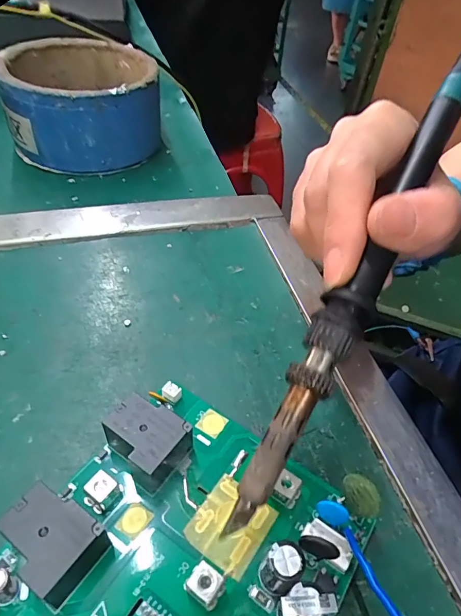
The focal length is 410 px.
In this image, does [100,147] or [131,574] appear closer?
[131,574]

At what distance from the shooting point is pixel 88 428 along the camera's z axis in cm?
19.0

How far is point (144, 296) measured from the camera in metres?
0.251

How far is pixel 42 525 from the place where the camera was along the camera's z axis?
139 mm

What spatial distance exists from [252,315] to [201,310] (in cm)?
3.1

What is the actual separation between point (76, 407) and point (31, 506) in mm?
59

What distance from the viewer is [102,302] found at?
0.245m

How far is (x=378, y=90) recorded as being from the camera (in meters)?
1.034

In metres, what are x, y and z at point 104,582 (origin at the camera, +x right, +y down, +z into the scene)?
(-0.046, 0.100, 0.145)

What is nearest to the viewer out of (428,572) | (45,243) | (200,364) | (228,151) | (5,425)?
(428,572)

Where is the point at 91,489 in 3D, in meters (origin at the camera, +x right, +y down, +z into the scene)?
(-0.055, 0.072, 0.159)

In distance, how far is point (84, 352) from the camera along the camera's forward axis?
0.218m

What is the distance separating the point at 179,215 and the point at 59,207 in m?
0.088

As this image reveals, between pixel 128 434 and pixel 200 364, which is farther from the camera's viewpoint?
pixel 200 364

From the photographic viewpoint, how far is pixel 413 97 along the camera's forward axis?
1.044 metres

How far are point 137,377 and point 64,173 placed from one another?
19.8 cm

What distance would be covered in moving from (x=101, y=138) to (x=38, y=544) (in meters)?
0.273

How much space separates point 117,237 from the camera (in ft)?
0.926

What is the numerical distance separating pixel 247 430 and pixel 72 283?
0.142m

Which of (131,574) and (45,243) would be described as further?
(45,243)

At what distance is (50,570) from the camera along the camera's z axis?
129mm

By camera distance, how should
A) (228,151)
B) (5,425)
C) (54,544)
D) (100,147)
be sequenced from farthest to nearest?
(228,151) → (100,147) → (5,425) → (54,544)

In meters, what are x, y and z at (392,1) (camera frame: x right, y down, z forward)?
(0.358, -0.675, 0.933)
